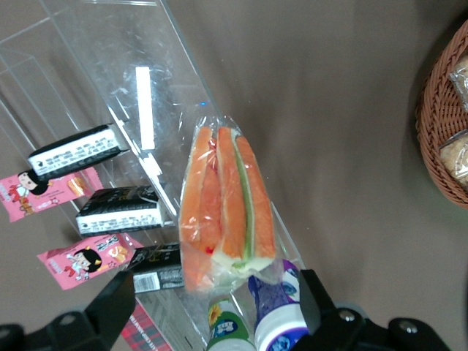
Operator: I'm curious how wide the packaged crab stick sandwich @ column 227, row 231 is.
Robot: 5.1 centimetres
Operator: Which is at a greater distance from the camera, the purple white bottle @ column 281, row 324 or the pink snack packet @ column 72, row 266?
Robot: the pink snack packet
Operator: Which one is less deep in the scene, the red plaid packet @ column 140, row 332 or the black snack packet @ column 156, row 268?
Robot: the black snack packet
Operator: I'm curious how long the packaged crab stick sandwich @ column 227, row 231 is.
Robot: 13.6 centimetres
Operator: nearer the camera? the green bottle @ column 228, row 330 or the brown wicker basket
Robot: the green bottle
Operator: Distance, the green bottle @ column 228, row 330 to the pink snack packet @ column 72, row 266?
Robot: 20.7 centimetres
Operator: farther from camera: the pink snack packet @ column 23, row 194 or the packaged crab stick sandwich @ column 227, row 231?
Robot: the pink snack packet
